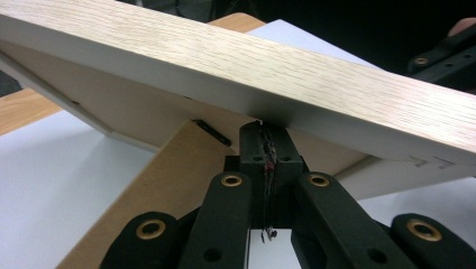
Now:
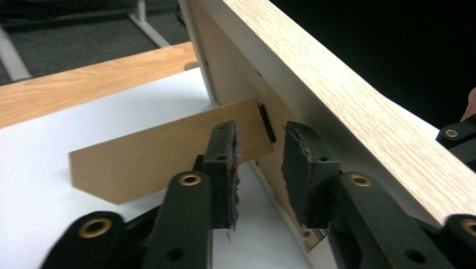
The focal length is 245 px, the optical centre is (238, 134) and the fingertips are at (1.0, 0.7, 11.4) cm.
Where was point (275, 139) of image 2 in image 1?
[230, 143]
